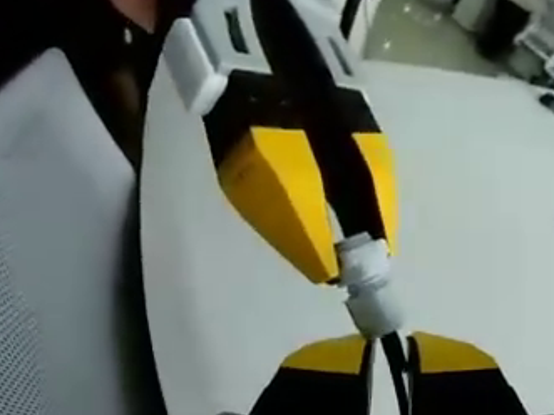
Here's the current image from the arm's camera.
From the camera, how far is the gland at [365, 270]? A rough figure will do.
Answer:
0.10 m
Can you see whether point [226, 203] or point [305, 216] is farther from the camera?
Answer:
point [226, 203]
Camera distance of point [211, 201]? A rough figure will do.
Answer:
0.36 m
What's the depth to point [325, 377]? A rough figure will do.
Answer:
0.08 m
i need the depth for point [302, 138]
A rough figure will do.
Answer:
0.11 m
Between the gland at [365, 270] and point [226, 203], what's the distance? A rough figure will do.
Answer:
0.27 m
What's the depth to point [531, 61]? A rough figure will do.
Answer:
2.11 m
